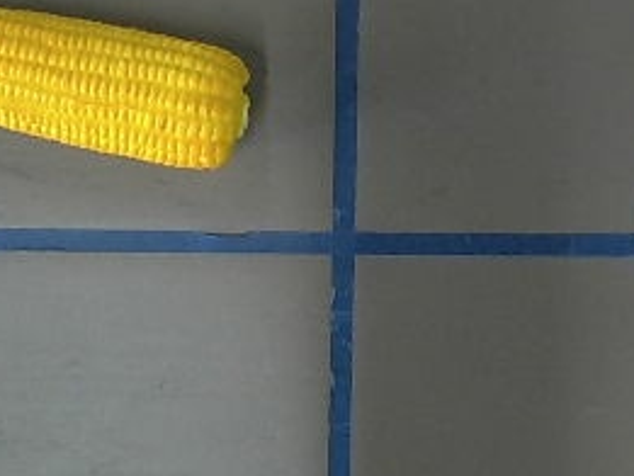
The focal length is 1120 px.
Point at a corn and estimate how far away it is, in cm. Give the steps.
Position in the image: (125, 91)
Opposite edges: (13, 129), (38, 12)
Size in the image = sqrt((38 - 13)^2 + (129 - 12)^2) = 120 px
Physical size: about 4.7 cm
Distance = focal length * physical size / size in the image = 1120 * 4.7 / 120 = 43.9 cm
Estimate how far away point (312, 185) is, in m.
0.482
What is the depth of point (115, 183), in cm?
48.5
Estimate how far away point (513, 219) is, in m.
0.481
